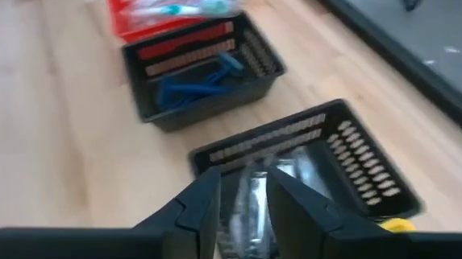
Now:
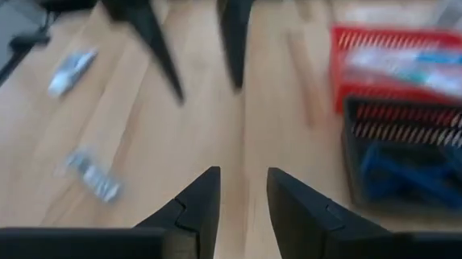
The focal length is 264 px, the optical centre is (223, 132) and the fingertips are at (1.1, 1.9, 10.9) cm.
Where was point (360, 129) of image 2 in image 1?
[152, 67]
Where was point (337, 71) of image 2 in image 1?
[124, 25]
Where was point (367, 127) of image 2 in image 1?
[154, 64]
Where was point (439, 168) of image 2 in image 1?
[217, 73]
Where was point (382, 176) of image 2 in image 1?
[176, 97]
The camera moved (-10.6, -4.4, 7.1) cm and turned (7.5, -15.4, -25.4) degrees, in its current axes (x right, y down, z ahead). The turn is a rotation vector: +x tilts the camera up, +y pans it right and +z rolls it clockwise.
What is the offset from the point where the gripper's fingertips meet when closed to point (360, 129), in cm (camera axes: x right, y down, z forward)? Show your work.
Same point in image 1: (152, 67)
Lens distortion: small
With the camera's turn undone = (152, 67) rotated by (-7.5, 15.4, 25.4) degrees = (249, 95)
Parallax in x = 249 - 360 = -111 px
Pixels from centre = 249 - 223 = 26 px
Depth = (focal length * move right - pixels from centre * move ahead) / parallax = (264 * (-10.6) - 26 * 7.1) / (-111) = (-2798.4 - 184.6) / (-111) = -2983 / (-111) = 26.9 cm
Right of the camera = (x - centre x) * depth / focal length = (360 - 223) * 26.9 / 264 = 14.0 cm
Down from the camera = (y - centre y) * depth / focal length = (129 - 132) * 26.9 / 264 = -0.3 cm
From the fingertips = (right, down, depth) - fingertips = (14.0, -0.3, 26.9) - (1.1, 1.9, 10.9) = (12.9, -2.2, 16.0) cm
Between the fingers? no
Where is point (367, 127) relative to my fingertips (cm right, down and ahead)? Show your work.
Same point in image 1: (154, 64)
Lens distortion: small
With the camera's turn undone = (154, 64) rotated by (-7.5, 15.4, 25.4) degrees = (252, 93)
Parallax in x = 252 - 367 = -115 px
Pixels from centre = 252 - 223 = 29 px
Depth = (focal length * move right - pixels from centre * move ahead) / parallax = (264 * (-10.6) - 29 * 7.1) / (-115) = (-2798.4 - 205.9) / (-115) = -3004.3 / (-115) = 26.1 cm
Right of the camera = (x - centre x) * depth / focal length = (367 - 223) * 26.1 / 264 = 14.2 cm
Down from the camera = (y - centre y) * depth / focal length = (127 - 132) * 26.1 / 264 = -0.5 cm
From the fingertips = (right, down, depth) - fingertips = (14.2, -0.5, 26.1) - (1.1, 1.9, 10.9) = (13.1, -2.4, 15.2) cm
Between the fingers? no
